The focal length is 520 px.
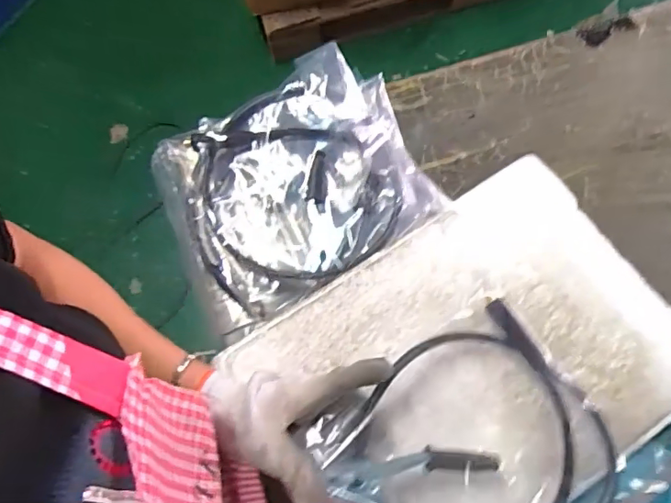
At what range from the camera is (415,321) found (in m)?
0.51

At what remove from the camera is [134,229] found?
146.7 centimetres

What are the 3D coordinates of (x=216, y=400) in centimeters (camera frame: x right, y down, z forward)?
(-9.7, 12.2, 42.4)

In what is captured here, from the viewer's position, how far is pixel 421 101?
663 mm

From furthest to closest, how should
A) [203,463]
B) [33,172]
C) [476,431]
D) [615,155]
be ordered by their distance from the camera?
1. [33,172]
2. [615,155]
3. [476,431]
4. [203,463]

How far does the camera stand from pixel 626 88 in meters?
0.65

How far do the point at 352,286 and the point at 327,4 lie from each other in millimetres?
1166

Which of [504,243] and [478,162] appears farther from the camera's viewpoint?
[478,162]

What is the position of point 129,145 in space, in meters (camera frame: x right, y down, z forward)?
(-0.602, -0.310, 1.528)

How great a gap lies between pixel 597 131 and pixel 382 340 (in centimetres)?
37.9

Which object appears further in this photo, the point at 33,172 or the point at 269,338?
the point at 33,172

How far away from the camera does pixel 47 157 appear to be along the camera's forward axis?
1518mm

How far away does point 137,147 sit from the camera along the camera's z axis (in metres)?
1.52

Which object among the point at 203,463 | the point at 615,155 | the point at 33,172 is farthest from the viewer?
the point at 33,172

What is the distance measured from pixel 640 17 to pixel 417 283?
0.50 metres

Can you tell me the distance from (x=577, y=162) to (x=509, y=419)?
32.8 cm

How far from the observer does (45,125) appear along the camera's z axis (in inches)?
61.81

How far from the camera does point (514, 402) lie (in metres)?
0.48

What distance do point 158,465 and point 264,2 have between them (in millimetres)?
1454

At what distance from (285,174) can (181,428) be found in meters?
0.34

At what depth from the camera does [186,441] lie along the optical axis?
13.53 inches

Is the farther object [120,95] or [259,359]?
[120,95]

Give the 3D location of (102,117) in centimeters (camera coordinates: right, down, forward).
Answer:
(-69.8, -40.0, 156.5)
